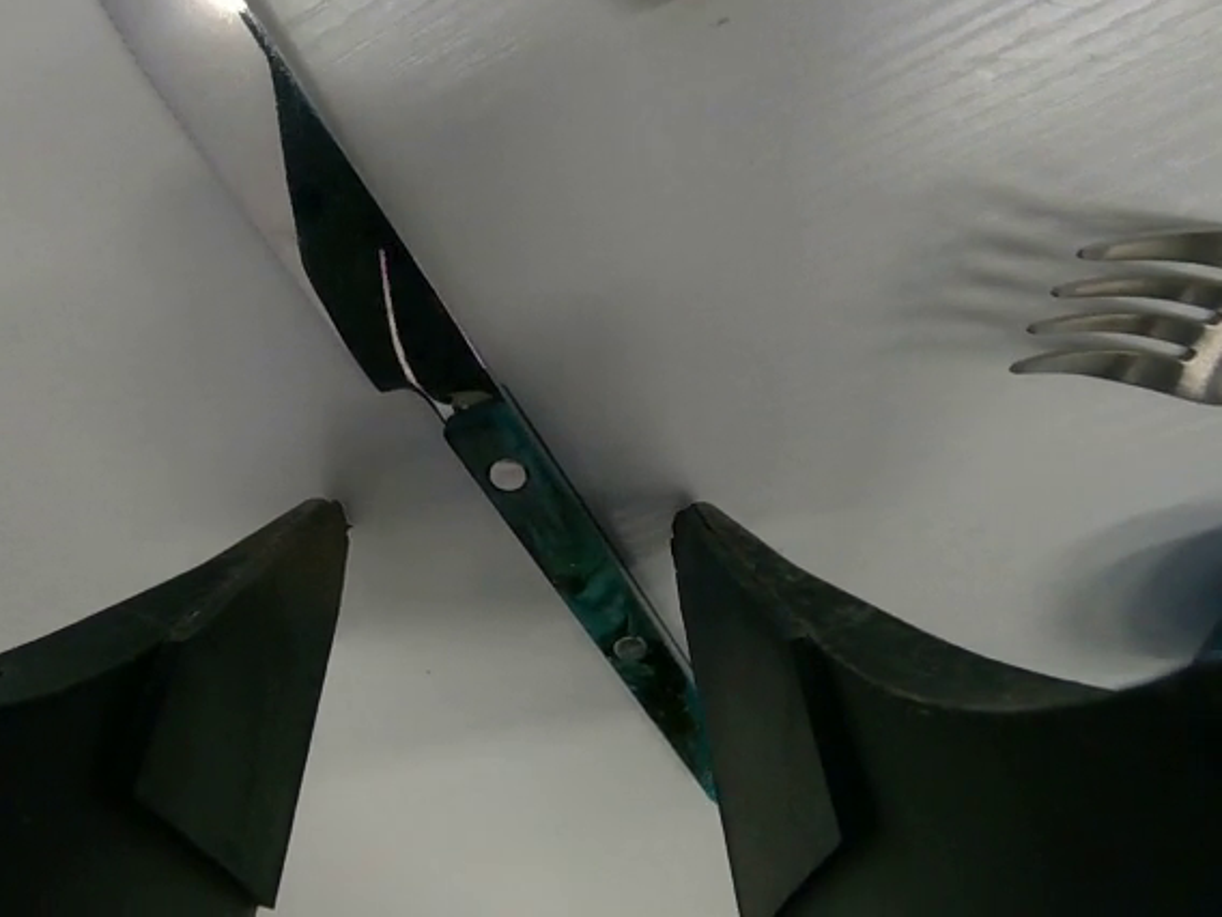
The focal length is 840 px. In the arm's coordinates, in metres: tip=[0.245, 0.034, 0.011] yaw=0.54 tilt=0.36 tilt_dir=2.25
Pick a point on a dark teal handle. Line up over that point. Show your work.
Dark teal handle: pixel (536, 498)
Where the gripper would land: (506, 504)
Offset right in the picture: about 0.006 m
Offset up in the picture: about 0.004 m
Picture right, in the arm's axes = (cos(yaw), sin(yaw)) = (cos(0.54), sin(0.54)) = (0.858, 0.514)
Picture up, in the arm's axes = (-sin(yaw), cos(yaw)) = (-0.514, 0.858)
Move = offset right * picture right + offset up * picture up = 0.006 * (0.858, 0.514) + 0.004 * (-0.514, 0.858) = (0.003, 0.007) m
Target = tip + move = (0.245, 0.034) + (0.003, 0.007) = (0.248, 0.041) m
Length of the move = sqrt(0.003^2 + 0.007^2) = 0.008 m
Lined up before moving (within 0.02 m)? 0.008 < 0.02, so yes
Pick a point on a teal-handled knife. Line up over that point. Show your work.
Teal-handled knife: pixel (196, 33)
Where the gripper would land: (506, 504)
Offset right in the picture: about -0.038 m
Offset up in the picture: about 0.078 m
Picture right, in the arm's axes = (cos(yaw), sin(yaw)) = (cos(0.54), sin(0.54)) = (0.858, 0.514)
Picture up, in the arm's axes = (-sin(yaw), cos(yaw)) = (-0.514, 0.858)
Move = offset right * picture right + offset up * picture up = -0.038 * (0.858, 0.514) + 0.078 * (-0.514, 0.858) = (-0.073, 0.047) m
Target = tip + move = (0.245, 0.034) + (-0.073, 0.047) = (0.172, 0.081) m
Length of the move = sqrt((-0.073)^2 + 0.047^2) = 0.087 m
Lined up before moving (within 0.02 m)? 0.087 >= 0.02, so no
